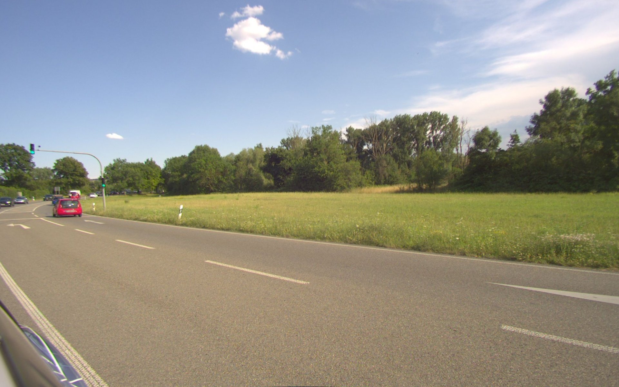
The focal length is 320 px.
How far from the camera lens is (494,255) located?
7247 millimetres

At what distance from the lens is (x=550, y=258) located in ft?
21.8

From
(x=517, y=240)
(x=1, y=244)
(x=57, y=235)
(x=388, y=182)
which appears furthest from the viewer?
(x=388, y=182)

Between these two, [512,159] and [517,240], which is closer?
[517,240]

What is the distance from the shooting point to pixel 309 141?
71495mm

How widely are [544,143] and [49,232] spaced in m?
44.6

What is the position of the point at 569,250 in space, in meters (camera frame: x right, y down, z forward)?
(5.51, 1.17, 6.71)

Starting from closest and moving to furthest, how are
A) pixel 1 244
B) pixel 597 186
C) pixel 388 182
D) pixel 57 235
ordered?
1. pixel 1 244
2. pixel 57 235
3. pixel 597 186
4. pixel 388 182

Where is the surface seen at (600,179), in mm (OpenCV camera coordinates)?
(28178, -1157, 30609)

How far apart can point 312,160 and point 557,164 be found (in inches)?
1522

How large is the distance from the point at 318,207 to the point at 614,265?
16071mm

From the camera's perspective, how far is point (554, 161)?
36036mm

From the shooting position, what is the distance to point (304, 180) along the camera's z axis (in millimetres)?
66002

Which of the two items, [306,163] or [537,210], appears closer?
[537,210]

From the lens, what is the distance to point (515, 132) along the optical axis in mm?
37193

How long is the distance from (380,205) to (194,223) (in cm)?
1202

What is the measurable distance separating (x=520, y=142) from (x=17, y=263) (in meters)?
44.2

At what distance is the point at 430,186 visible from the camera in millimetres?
43638

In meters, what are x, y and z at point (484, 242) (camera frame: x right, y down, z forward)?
(4.61, 1.24, 8.25)

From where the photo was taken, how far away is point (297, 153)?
250 ft

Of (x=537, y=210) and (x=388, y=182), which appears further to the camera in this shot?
(x=388, y=182)

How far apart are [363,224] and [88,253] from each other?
835 centimetres

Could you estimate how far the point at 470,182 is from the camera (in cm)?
4213
